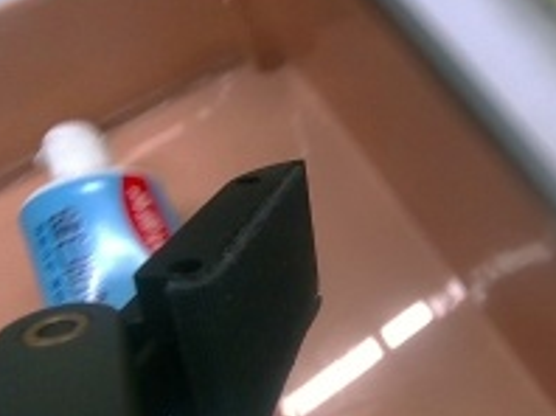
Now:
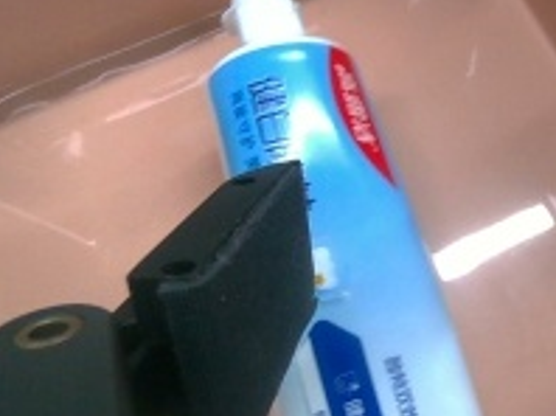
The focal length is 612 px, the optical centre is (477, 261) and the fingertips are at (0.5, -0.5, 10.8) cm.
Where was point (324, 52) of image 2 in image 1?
[117, 180]
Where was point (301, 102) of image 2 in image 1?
[97, 225]
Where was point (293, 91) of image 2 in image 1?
[89, 217]
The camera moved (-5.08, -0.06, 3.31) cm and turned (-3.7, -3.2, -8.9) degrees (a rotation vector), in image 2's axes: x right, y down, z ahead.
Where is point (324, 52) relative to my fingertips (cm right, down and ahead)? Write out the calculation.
Match in image 1: (117, 180)
Lens distortion: small
With the camera's turn undone = (117, 180) rotated by (3.7, 3.2, 8.9) degrees = (176, 91)
Disparity in x = 176 - 324 = -148 px
Pixels from centre = 176 - 477 = -301 px
Depth = (focal length * move right - pixels from centre * move ahead) / disparity = (612 * (-5.08) - (-301) * 3.31) / (-148) = (-3108.96 - (-996.31)) / (-148) = -2112.65 / (-148) = 14.3 cm
Right of the camera = (x - centre x) * depth / focal length = (324 - 477) * 14.3 / 612 = -3.6 cm
Down from the camera = (y - centre y) * depth / focal length = (52 - 261) * 14.3 / 612 = -4.9 cm
From the fingertips = (right, down, depth) - fingertips = (-3.6, -4.9, 14.3) - (0.5, -0.5, 10.8) = (-4.1, -4.4, 3.5) cm
Would the fingertips close on that exact spot? no
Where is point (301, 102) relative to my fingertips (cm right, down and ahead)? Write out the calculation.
Match in image 1: (97, 225)
Lens distortion: small
With the camera's turn undone = (97, 225) rotated by (3.7, 3.2, 8.9) degrees = (152, 132)
Disparity in x = 152 - 301 = -149 px
Pixels from centre = 152 - 477 = -325 px
Depth = (focal length * move right - pixels from centre * move ahead) / disparity = (612 * (-5.08) - (-325) * 3.31) / (-149) = (-3108.96 - (-1075.75)) / (-149) = -2033.21 / (-149) = 13.6 cm
Right of the camera = (x - centre x) * depth / focal length = (301 - 477) * 13.6 / 612 = -3.9 cm
Down from the camera = (y - centre y) * depth / focal length = (102 - 261) * 13.6 / 612 = -3.5 cm
From the fingertips = (right, down, depth) - fingertips = (-3.9, -3.5, 13.6) - (0.5, -0.5, 10.8) = (-4.4, -3.0, 2.8) cm
Would the fingertips close on that exact spot? no
